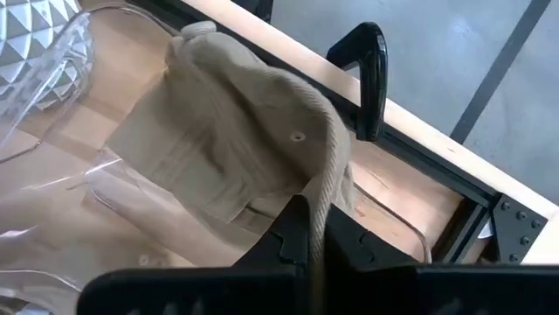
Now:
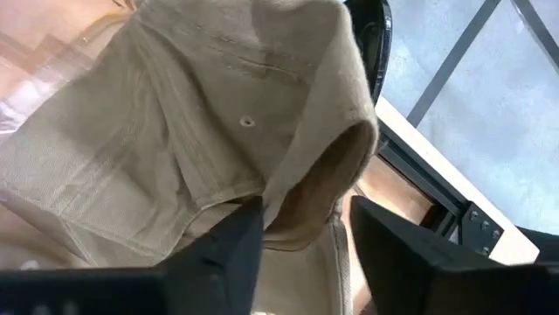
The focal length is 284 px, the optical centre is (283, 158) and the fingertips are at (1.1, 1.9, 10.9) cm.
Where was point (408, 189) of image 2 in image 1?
[434, 186]
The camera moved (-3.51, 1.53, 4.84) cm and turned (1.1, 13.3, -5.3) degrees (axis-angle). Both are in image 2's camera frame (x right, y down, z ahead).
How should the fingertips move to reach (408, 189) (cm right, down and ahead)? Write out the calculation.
Same point in image 1: (434, 186)
Lens distortion: small
With the camera's turn undone = (434, 186) rotated by (-1.1, -13.3, 5.3) degrees = (355, 199)
Disparity in x = 355 − 408 = -53 px
Pixels from centre = 355 − 283 = 72 px
Depth = (focal length × move right − pixels from centre × move ahead) ÷ disparity = (284 × (-3.51) − 72 × 4.84) ÷ (-53) = (-996.84 − 348.48) ÷ (-53) = -1345.32 ÷ (-53) = 25.4 cm
Right of the camera = (x − centre x) × depth ÷ focal length = (408 − 283) × 25.4 ÷ 284 = 11.2 cm
Down from the camera = (y − centre y) × depth ÷ focal length = (189 − 158) × 25.4 ÷ 284 = 2.8 cm
From the fingertips = (right, down, depth) − fingertips = (11.2, 2.8, 25.4) − (1.1, 1.9, 10.9) = (10.1, 0.9, 14.5) cm
If I closed now, would that point be between the fingertips? no
